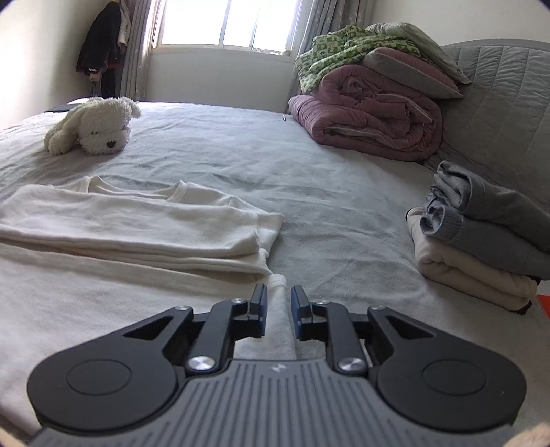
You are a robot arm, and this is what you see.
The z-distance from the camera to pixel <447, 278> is 10 inches.
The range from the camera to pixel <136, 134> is 22 inches.
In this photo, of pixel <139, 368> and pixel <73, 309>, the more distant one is pixel <73, 309>.
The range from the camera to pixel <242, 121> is 36 inches.
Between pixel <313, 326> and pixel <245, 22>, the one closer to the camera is pixel <313, 326>.
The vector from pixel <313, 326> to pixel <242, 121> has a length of 37 inches.
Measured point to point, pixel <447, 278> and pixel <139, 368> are 12 inches apart.
